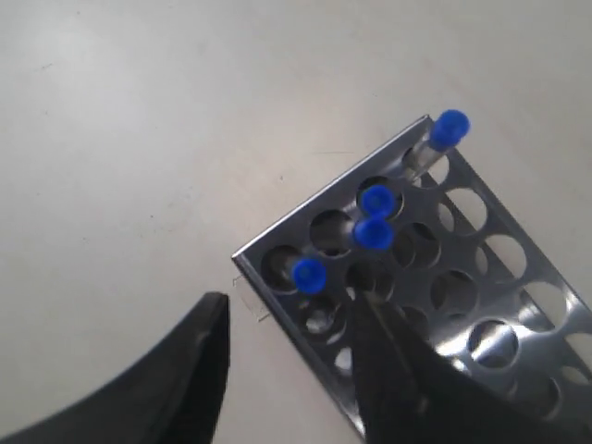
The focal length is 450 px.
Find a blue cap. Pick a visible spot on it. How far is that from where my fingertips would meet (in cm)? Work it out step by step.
Where the fingertips would meet: at (292, 323), depth ≈ 12.0 cm
Blue cap: at (453, 125), depth ≈ 16.4 cm
Forward = object depth - fingertip depth = 16.4 - 12.0 = 4.4 cm
Right of the fingertips ≈ 5.7 cm
Down from the fingertips ≈ -6.0 cm
Straight-line distance = √(forward² + right² + down²) = √(4.4² + 5.7² + (-6.0)²) = 9.4 cm
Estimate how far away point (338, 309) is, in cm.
19.1
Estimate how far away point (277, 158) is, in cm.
28.1
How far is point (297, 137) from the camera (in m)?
0.283
